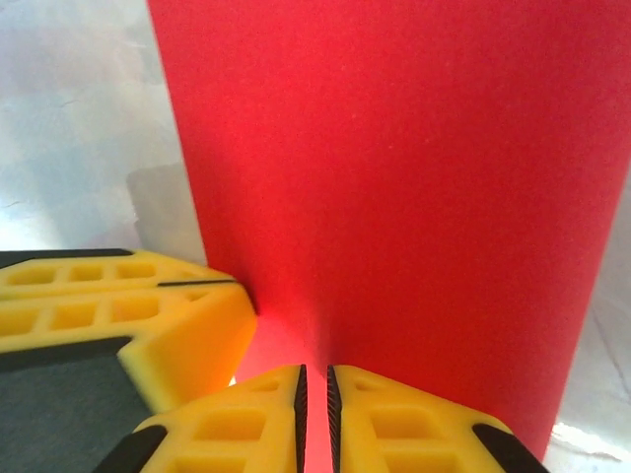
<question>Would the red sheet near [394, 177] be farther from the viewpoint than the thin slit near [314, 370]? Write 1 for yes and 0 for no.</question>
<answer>0</answer>
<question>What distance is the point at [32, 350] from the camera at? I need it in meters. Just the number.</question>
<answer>0.072</answer>
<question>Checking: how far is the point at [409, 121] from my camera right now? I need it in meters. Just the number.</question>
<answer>0.065</answer>
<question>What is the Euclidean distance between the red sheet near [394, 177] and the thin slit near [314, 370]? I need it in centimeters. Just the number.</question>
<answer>5.9</answer>
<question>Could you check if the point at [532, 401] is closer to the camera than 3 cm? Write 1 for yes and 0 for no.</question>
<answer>0</answer>
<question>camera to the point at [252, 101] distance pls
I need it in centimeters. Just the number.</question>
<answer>8.1</answer>
